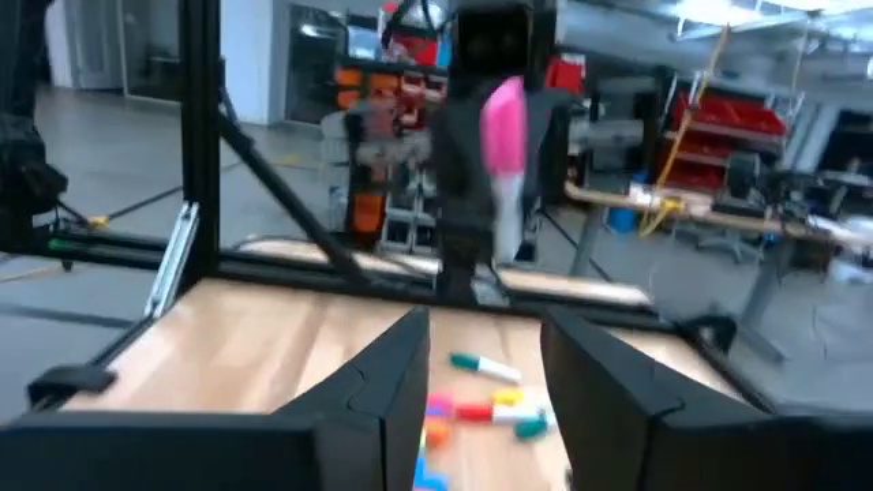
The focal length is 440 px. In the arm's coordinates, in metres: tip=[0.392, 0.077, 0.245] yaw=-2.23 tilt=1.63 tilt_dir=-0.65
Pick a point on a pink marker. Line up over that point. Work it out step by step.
Pink marker: pixel (504, 130)
Going straight down, the gripper lands: below the image
Gap right in the image ≈ 0.009 m
Gap up in the image ≈ 0.075 m
Image right, in the arm's axes = (cos(yaw), sin(yaw)) = (cos(-2.23), sin(-2.23)) = (-0.612, -0.790)
Image up, in the arm's axes = (-sin(yaw), cos(yaw)) = (0.790, -0.612)
Move = gap right · image right + gap up · image up = 0.009 · (-0.612, -0.790) + 0.075 · (0.790, -0.612) = (0.054, -0.053) m
Target = tip + move = (0.392, 0.077) + (0.054, -0.053) = (0.446, 0.024) m
Length of the move = √(0.054² + (-0.053)²) = 0.076 m
Lined up to begin with (within 0.02 m)? 0.076 ≥ 0.02, so no
